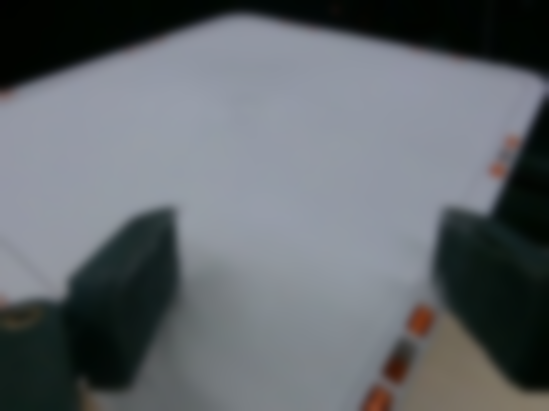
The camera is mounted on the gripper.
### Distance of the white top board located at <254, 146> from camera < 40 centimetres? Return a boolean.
true

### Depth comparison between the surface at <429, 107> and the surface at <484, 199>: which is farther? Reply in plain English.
Of the surface at <429, 107> and the surface at <484, 199>, the more remote from the camera is the surface at <429, 107>.

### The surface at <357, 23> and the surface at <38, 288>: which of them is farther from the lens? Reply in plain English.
Of the surface at <357, 23> and the surface at <38, 288>, the one with the larger depth is the surface at <357, 23>.

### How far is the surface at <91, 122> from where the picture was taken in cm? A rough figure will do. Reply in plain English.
The surface at <91, 122> lies at roughly 18 centimetres from the camera.

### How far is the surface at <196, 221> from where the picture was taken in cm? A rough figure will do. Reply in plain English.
From where the picture was taken, the surface at <196, 221> is about 12 centimetres away.

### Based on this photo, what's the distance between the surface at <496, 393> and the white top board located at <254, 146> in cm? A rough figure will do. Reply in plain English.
The vector from the surface at <496, 393> to the white top board located at <254, 146> has a length of 24 centimetres.

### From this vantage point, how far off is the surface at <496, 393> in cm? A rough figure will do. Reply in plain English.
The camera is separated from the surface at <496, 393> by 25 centimetres.

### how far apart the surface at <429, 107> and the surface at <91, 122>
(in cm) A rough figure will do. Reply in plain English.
The distance of the surface at <429, 107> from the surface at <91, 122> is about 17 centimetres.

